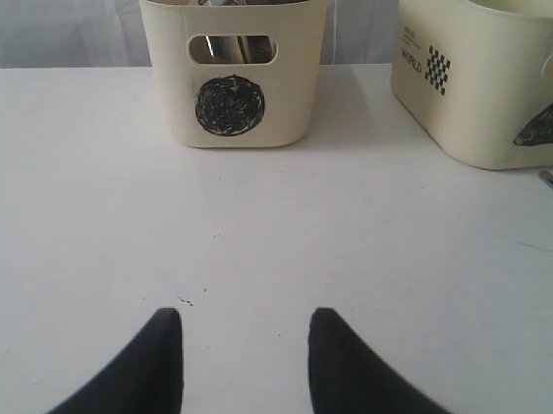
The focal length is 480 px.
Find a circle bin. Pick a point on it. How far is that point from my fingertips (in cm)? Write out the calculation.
Where the fingertips would meet: at (246, 342), depth ≈ 12.0 cm
Circle bin: at (219, 105), depth ≈ 45.8 cm
Forward = object depth - fingertip depth = 45.8 - 12.0 = 33.8 cm
Right of the fingertips ≈ -2.1 cm
Down from the fingertips ≈ -13.5 cm
Distance = √(forward² + right² + down²) = √(33.8² + (-2.1)² + (-13.5)²) = 36.5 cm
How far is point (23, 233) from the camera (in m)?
0.395
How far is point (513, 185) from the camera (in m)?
0.438
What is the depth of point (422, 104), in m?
0.508
